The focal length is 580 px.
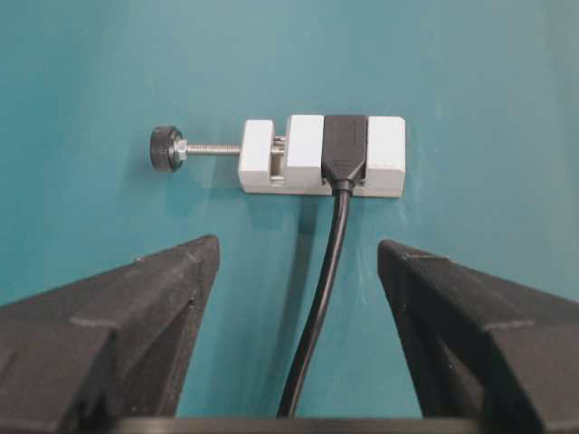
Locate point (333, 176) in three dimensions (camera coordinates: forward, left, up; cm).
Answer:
(21.4, -2.0, 1.4)

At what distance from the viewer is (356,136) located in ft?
0.725

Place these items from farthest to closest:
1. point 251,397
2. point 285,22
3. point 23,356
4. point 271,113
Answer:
point 285,22 → point 271,113 → point 251,397 → point 23,356

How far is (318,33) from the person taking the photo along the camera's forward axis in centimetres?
28.2

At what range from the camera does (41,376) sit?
0.088 m

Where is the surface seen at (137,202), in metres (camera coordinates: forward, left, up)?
(0.245, 0.061, 0.005)

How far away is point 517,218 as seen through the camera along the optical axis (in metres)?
0.225

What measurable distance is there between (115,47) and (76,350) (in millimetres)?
235

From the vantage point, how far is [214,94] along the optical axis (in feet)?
0.885

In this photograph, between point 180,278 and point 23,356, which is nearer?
point 23,356

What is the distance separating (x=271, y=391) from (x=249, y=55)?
160 millimetres

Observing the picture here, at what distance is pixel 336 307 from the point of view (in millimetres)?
215

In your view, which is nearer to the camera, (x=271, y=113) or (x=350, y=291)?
(x=350, y=291)

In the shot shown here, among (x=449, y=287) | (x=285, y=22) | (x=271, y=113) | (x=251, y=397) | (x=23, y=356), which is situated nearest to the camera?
(x=23, y=356)

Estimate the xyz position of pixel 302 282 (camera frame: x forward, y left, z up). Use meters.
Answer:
(0.221, -0.009, -0.026)

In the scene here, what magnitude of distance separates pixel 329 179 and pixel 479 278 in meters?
0.101

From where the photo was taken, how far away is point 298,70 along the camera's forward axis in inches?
10.72

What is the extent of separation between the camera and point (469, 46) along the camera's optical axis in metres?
0.269

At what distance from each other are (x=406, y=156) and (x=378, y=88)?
0.039 m

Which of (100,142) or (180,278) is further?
(100,142)

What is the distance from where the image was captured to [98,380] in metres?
0.088

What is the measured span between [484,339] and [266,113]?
0.594ft

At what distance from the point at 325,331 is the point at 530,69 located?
153mm
